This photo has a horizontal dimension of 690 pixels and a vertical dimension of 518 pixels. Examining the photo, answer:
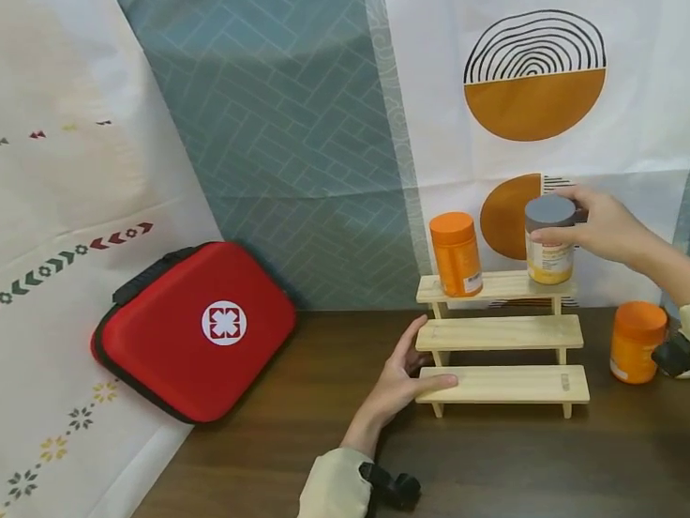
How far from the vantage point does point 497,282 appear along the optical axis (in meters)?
0.54

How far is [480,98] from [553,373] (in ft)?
1.19

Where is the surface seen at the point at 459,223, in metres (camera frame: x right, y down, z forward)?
(0.128, -0.045, 0.486)

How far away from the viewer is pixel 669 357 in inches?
13.21

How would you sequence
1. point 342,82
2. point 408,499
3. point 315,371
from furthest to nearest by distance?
point 315,371, point 342,82, point 408,499

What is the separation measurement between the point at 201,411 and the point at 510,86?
56.6cm

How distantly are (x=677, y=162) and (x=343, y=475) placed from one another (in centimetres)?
53.0

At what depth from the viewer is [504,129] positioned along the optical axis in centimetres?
50.0

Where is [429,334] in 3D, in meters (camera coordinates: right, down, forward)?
(0.105, 0.106, 0.549)

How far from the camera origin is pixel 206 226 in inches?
27.33

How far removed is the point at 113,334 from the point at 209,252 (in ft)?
0.54

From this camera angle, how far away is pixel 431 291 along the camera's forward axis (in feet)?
1.86

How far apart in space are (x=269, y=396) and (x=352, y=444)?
211 millimetres

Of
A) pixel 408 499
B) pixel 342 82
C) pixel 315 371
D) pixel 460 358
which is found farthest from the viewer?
pixel 315 371

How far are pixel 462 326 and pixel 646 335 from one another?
0.698ft

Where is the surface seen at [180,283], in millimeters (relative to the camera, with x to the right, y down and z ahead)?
(-205, 35, 617)

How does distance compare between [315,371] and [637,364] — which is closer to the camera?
[637,364]

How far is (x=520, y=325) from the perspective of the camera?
0.51 meters

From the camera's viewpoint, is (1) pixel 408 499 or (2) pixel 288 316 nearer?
(1) pixel 408 499

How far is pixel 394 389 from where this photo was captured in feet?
1.68

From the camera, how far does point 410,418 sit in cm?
53.7

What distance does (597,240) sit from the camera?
36.4 cm

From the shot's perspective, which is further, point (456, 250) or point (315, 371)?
point (315, 371)
